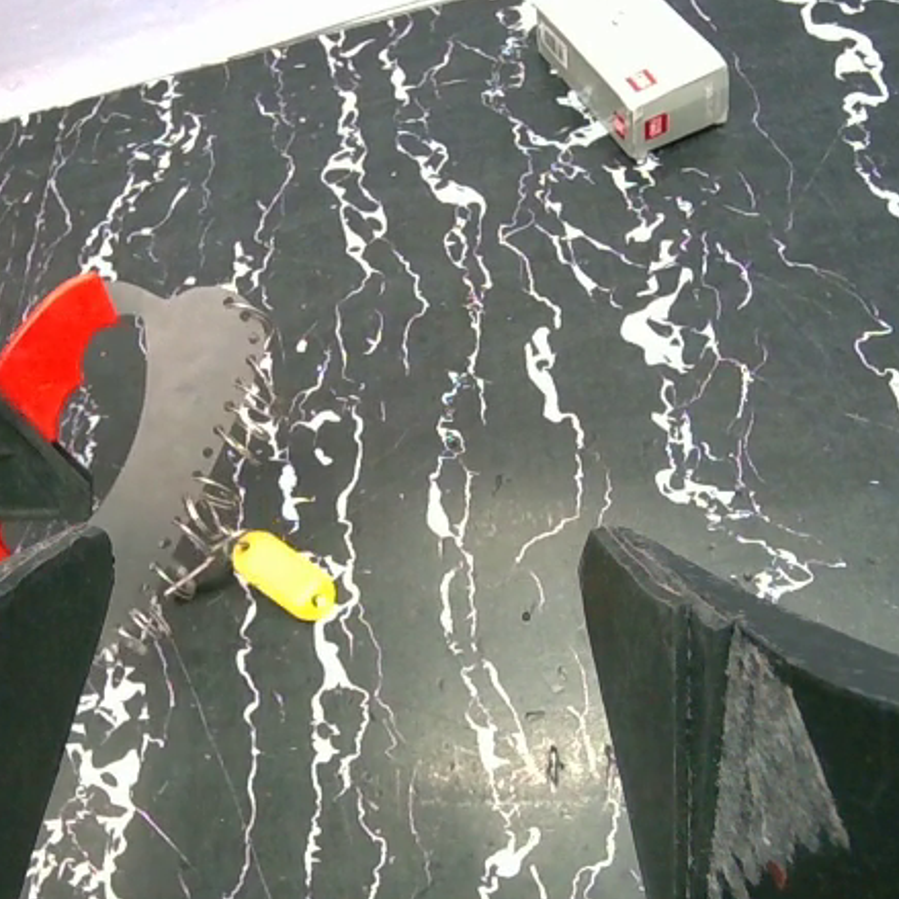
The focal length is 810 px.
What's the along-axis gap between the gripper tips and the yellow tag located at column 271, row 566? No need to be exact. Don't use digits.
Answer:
One hundred one millimetres.
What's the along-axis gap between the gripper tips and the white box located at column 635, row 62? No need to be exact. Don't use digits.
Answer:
Three hundred twenty-nine millimetres.
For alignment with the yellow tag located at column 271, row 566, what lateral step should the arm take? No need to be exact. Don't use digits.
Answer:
Left forty-one millimetres.
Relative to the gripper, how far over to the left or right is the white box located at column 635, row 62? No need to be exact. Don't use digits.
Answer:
Right one hundred forty millimetres.
